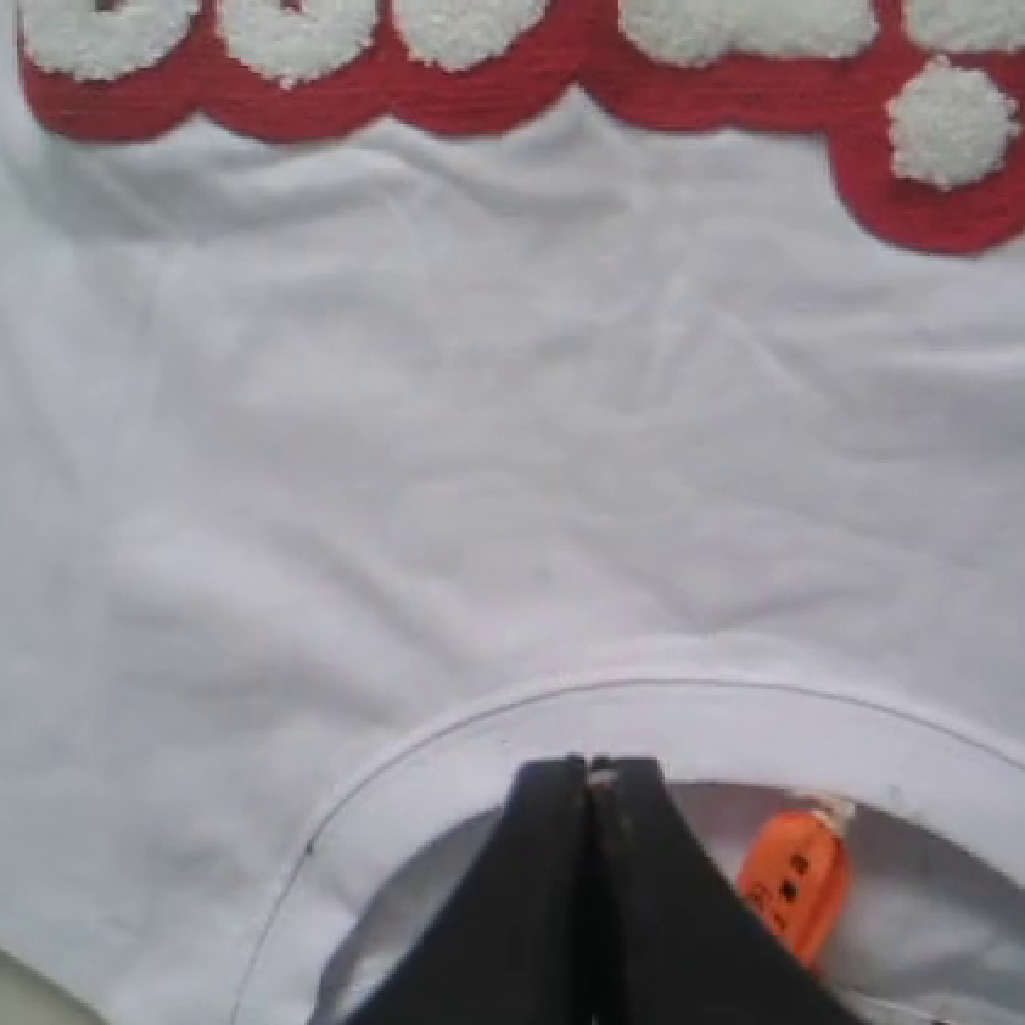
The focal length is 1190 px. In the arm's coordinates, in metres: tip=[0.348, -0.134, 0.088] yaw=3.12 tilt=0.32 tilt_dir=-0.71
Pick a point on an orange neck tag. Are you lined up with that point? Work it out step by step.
Orange neck tag: pixel (792, 882)
Going straight down, the gripper lands at: (723, 619)
Offset right in the picture: about 0.016 m
Offset up in the picture: about -0.038 m
Picture right, in the arm's axes = (cos(yaw), sin(yaw)) = (cos(3.12), sin(3.12)) = (-1.000, 0.022)
Picture up, in the arm's axes = (-sin(yaw), cos(yaw)) = (-0.022, -1.000)
Move = offset right * picture right + offset up * picture up = 0.016 * (-1.000, 0.022) + (-0.038) * (-0.022, -1.000) = (-0.015, 0.038) m
New position = tip + move = (0.348, -0.134) + (-0.015, 0.038) = (0.333, -0.096) m
Distance to move = sqrt((-0.015)^2 + 0.038^2) = 0.041 m
Lined up (within 0.02 m)? 0.041 >= 0.02, so no
